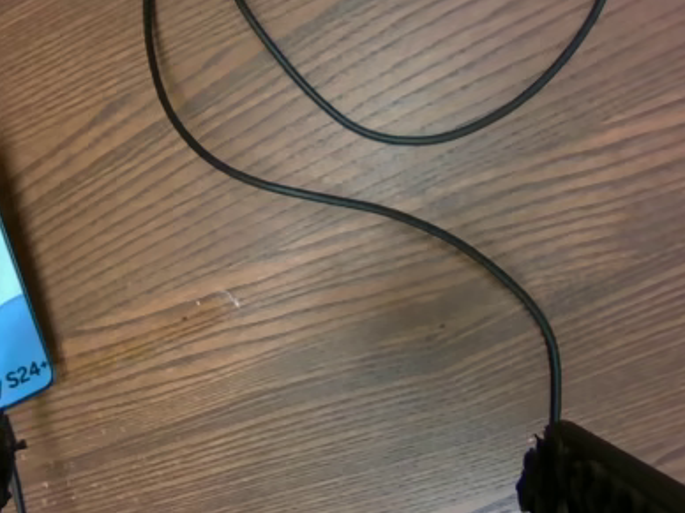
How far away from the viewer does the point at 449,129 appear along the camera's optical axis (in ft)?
1.02

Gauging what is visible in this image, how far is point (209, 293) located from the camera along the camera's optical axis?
1.075ft

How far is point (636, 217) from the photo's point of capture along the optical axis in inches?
11.99

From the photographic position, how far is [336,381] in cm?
32.3

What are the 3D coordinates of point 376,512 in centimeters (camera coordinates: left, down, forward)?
(-1.8, 14.1, 32.4)

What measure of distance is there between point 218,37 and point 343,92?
8.0 cm

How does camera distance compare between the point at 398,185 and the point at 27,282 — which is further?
the point at 27,282

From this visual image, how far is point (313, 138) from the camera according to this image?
1.044 feet

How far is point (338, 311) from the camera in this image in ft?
1.05

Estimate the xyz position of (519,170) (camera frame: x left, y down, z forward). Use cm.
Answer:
(-9.1, -4.5, 30.9)

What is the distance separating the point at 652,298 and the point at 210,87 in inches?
10.24

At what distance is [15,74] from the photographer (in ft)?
1.09

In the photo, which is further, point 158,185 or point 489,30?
point 158,185

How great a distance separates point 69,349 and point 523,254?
0.27 m

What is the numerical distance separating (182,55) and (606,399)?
297 millimetres

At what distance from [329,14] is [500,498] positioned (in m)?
0.28

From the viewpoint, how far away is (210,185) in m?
0.33

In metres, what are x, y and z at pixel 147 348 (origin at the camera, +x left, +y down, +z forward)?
(0.117, 0.055, 0.333)

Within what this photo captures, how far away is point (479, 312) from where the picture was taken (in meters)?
0.31

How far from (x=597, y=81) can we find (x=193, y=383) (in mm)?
273

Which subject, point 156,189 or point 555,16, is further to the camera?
point 156,189
